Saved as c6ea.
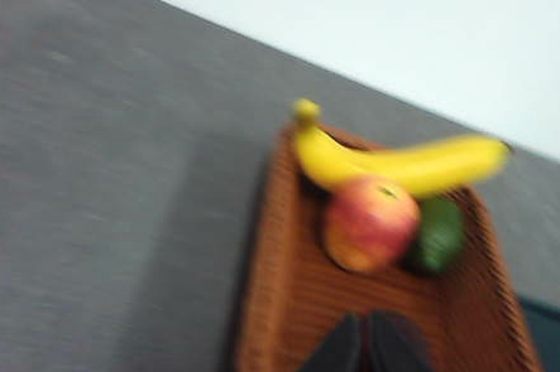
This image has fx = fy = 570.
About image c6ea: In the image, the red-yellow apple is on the right.
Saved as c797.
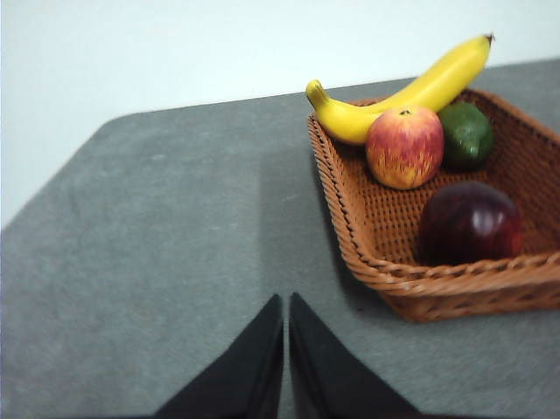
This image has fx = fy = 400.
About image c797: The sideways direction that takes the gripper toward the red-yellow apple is right.
